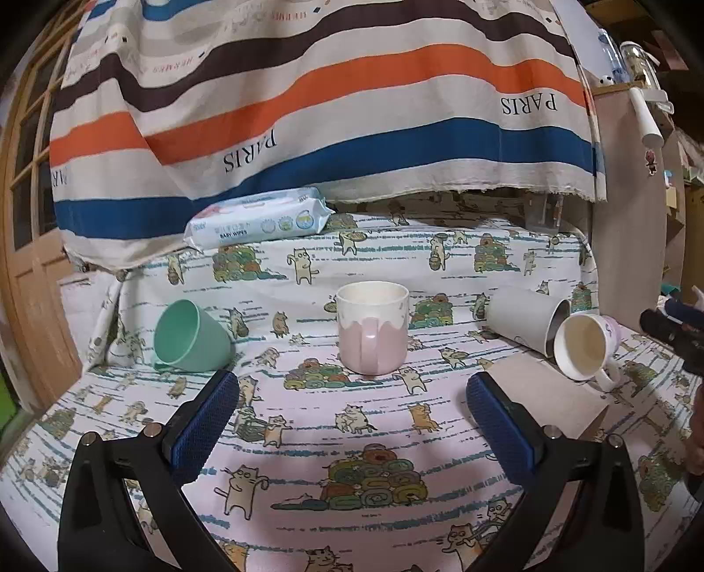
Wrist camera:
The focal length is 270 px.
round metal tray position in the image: not in frame
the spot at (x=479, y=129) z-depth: 0.309 meters
